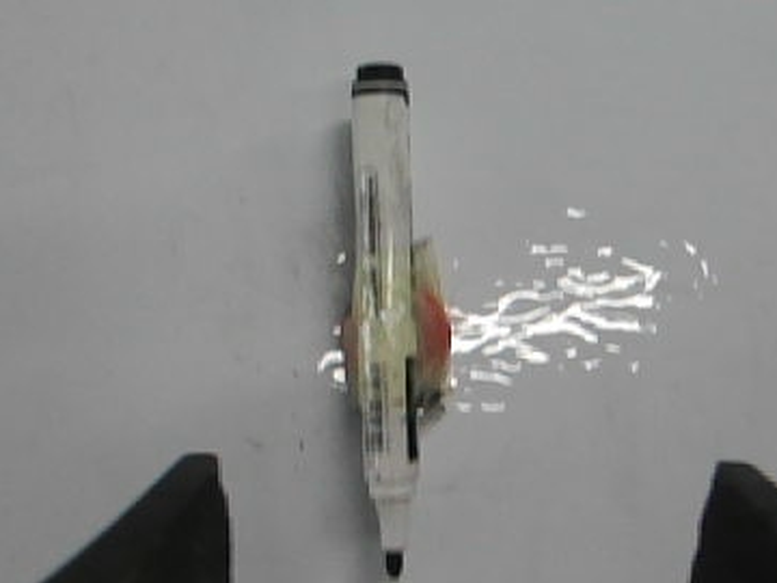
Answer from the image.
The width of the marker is 1.6 cm.
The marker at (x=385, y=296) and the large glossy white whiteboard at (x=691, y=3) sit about 12.7 cm from each other.
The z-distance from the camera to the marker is 27.0 cm.
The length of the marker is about 13.2 cm.
